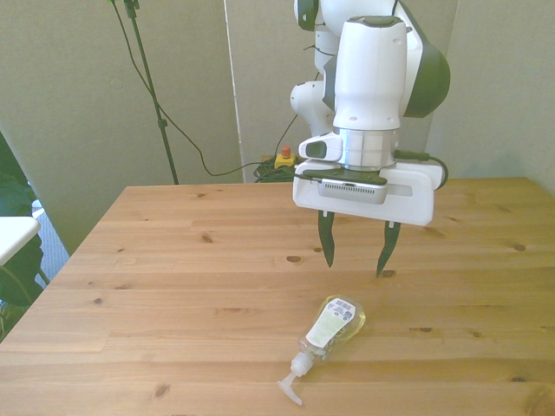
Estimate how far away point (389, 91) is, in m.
0.404
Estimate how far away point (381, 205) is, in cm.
46.7
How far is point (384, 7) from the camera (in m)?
0.575
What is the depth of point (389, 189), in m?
0.458
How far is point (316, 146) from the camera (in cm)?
46.4
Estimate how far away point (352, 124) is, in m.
0.425
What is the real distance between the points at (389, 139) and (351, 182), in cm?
7.9
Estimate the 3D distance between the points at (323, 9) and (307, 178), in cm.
34.5
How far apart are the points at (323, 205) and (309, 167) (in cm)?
6.1
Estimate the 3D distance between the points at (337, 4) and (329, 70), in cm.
21.9
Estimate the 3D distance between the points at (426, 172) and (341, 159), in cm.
10.6
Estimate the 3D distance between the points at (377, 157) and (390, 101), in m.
0.067
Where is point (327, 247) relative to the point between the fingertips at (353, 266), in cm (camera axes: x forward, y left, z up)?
-0.4, 4.1, 3.0
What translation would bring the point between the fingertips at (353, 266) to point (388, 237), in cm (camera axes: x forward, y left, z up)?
-5.1, -3.9, 4.9
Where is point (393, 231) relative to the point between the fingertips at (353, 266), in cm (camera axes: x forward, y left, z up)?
-5.7, -4.3, 5.8
